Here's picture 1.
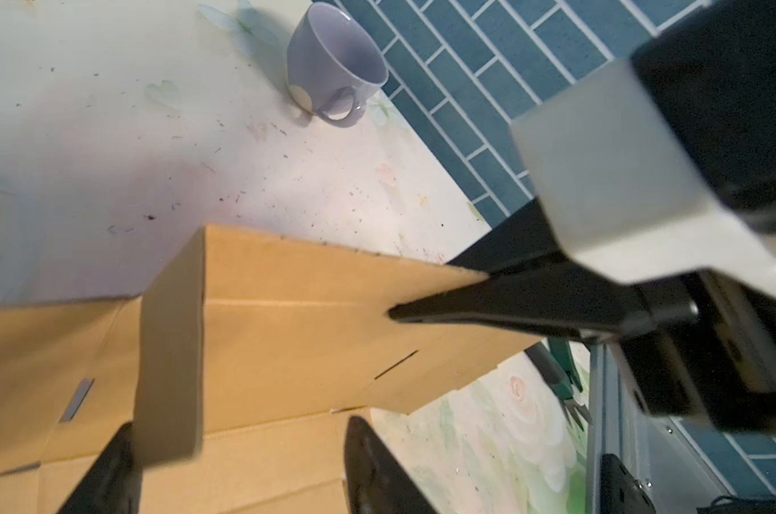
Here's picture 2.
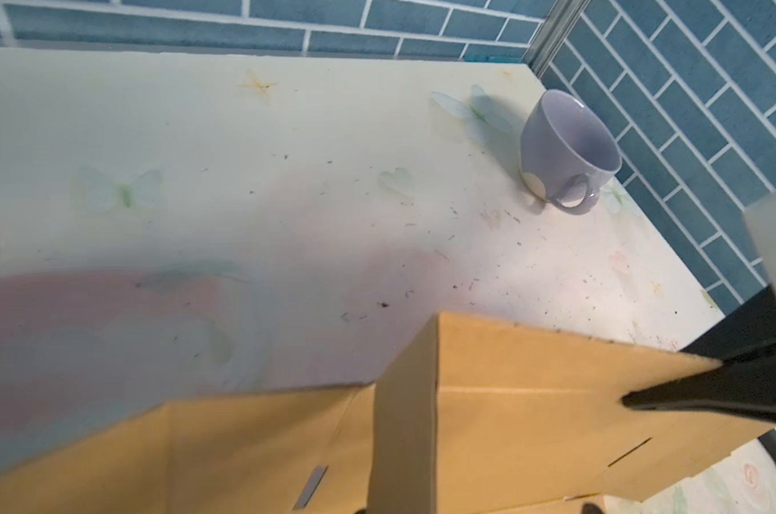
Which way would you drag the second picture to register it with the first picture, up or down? up
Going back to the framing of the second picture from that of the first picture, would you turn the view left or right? left
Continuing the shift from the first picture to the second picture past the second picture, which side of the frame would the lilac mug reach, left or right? right
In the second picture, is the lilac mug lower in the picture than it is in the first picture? yes
